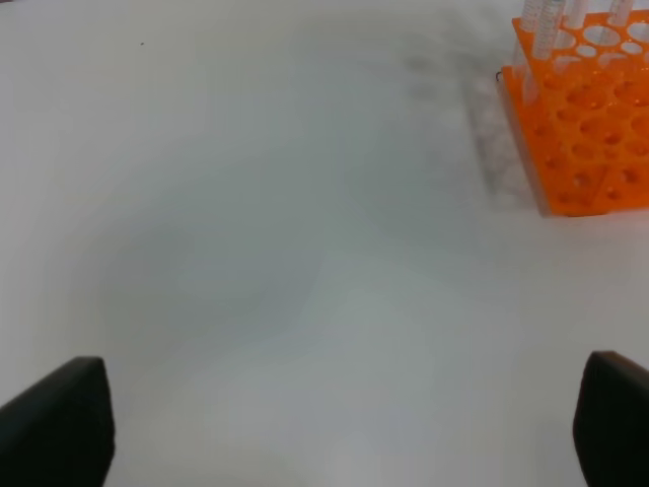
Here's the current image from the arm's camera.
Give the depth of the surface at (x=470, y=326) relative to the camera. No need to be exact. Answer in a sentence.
The z-distance from the camera to the surface at (x=470, y=326) is 32 centimeters.
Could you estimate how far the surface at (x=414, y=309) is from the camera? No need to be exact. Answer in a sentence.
In camera coordinates, the surface at (x=414, y=309) has a depth of 33 centimeters.
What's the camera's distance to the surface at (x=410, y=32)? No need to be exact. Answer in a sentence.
Looking through the camera, the surface at (x=410, y=32) is about 49 centimeters away.
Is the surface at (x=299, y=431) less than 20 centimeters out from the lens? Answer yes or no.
no
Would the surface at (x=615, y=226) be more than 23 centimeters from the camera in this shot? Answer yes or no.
yes
